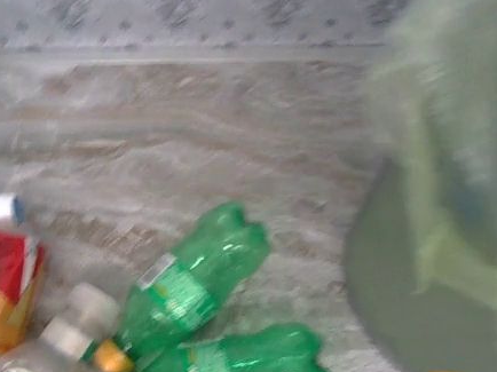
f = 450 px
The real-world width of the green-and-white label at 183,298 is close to 3.2 cm.
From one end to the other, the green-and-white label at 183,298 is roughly 5.5 cm.
